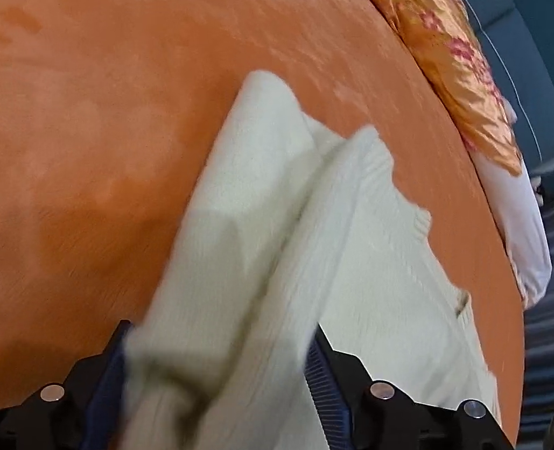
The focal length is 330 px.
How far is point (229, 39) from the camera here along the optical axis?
0.199m

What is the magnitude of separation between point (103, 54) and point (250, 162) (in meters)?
0.089

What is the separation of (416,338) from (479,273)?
371 millimetres

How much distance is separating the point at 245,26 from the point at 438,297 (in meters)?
0.286

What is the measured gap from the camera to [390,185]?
0.886ft

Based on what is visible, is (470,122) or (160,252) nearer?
(160,252)

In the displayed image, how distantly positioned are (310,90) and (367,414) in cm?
23.6

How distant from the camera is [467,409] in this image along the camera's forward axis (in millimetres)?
67

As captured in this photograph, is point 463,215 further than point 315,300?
Yes

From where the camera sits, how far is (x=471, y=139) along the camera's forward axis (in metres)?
0.821

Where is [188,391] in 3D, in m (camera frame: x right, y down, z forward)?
(-0.028, 0.056, 0.099)

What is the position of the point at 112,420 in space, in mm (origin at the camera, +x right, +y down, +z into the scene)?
(-45, 57, 75)

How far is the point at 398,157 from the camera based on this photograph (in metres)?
0.346

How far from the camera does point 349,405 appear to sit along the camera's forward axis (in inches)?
2.93

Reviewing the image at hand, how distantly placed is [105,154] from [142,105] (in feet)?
0.110

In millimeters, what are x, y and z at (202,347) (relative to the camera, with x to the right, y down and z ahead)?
(-25, 42, 108)

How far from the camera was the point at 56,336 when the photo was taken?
3.23 inches

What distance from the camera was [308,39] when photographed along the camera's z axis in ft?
0.969

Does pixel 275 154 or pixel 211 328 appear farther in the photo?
pixel 275 154

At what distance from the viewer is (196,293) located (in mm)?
116

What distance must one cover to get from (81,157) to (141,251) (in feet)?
0.139

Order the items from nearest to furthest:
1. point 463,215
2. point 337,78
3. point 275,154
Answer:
point 275,154
point 337,78
point 463,215

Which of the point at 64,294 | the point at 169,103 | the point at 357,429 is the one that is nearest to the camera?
the point at 357,429
